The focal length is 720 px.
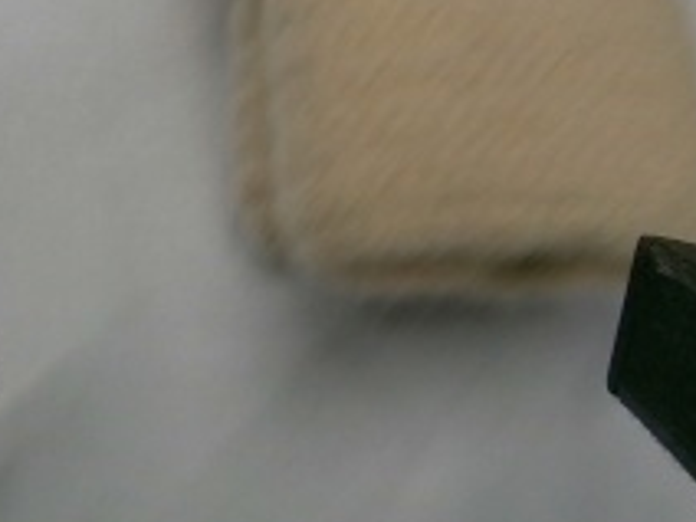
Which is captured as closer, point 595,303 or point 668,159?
point 668,159

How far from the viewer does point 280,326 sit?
130 mm

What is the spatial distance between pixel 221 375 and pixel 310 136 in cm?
4.5

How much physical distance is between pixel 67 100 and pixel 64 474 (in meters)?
0.075

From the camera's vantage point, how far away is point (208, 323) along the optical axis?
12.7 centimetres

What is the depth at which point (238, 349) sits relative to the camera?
126 millimetres

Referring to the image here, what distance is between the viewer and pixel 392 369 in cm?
13.1

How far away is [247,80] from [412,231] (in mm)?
55

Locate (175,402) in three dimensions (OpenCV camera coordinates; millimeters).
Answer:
(-30, 24, 120)

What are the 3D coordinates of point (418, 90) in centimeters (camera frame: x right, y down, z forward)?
(1.0, -2.5, 10.9)

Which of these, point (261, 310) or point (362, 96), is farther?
point (261, 310)

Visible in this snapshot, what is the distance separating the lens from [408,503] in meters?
0.121

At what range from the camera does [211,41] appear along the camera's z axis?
154mm

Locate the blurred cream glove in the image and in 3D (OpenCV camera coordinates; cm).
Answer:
(477,103), at (1.9, -2.3, 11.0)

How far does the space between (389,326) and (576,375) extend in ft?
0.118

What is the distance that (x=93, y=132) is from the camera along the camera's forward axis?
0.138 m

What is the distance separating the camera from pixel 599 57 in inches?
4.70

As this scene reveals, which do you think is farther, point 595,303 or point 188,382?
point 595,303
